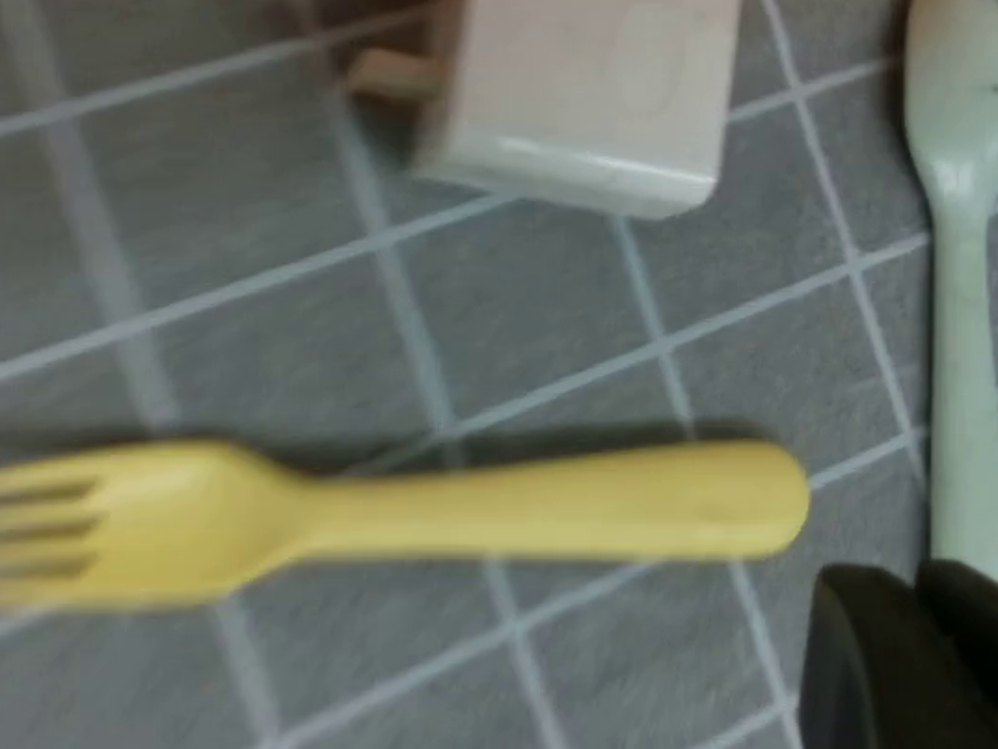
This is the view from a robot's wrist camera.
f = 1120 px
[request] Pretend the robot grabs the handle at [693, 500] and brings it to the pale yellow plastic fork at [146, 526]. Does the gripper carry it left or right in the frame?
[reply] left
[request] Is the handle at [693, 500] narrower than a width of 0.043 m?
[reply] yes
